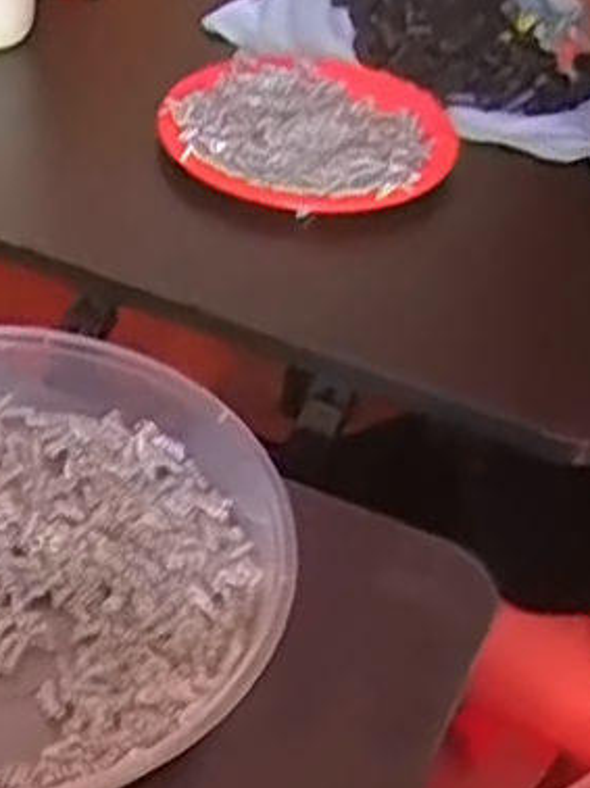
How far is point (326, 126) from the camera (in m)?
0.71
